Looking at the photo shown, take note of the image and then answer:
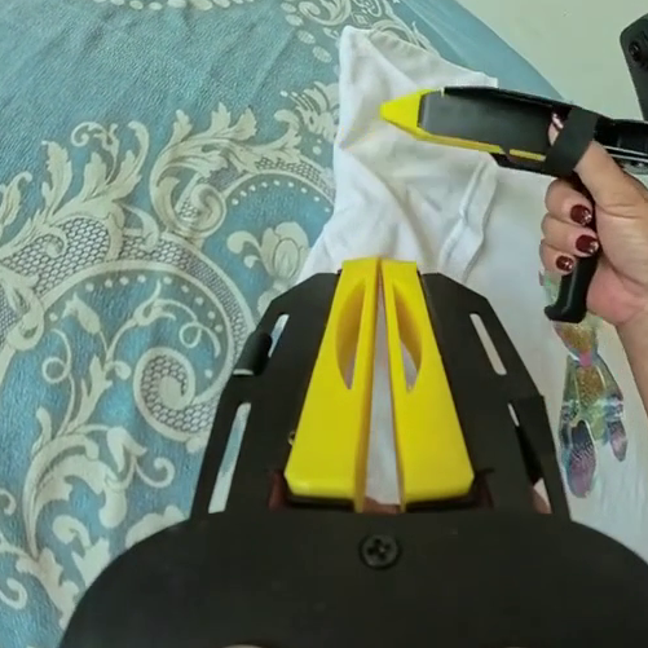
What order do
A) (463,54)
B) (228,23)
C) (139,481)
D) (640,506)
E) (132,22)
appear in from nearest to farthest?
(139,481) < (132,22) < (228,23) < (640,506) < (463,54)

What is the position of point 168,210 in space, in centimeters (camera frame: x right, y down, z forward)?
(-9.8, -6.7, 21.0)

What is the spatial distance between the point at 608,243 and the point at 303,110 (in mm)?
261

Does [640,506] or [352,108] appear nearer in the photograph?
[352,108]

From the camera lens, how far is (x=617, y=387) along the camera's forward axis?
0.411m

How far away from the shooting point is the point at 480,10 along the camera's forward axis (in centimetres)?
59.9

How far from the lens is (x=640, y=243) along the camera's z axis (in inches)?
5.15

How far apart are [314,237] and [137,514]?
0.672 feet

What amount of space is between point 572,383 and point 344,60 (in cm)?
44.5

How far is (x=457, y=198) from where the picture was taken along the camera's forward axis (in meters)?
0.343

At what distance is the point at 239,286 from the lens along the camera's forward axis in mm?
220

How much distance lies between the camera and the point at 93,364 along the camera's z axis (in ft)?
0.560

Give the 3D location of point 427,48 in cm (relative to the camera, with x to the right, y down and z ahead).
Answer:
(14.3, -40.5, 42.5)

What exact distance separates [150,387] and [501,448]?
170mm

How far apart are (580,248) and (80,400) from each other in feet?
0.875

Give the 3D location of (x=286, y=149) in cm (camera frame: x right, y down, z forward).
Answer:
(-3.2, -13.5, 26.5)

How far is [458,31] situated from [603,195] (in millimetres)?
612

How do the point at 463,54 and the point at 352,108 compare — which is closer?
the point at 352,108

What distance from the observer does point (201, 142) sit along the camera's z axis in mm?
231

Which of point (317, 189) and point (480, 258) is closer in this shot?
point (317, 189)

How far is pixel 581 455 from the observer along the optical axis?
13.09 inches

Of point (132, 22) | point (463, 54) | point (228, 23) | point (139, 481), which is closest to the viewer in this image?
point (139, 481)

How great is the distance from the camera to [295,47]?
301 millimetres
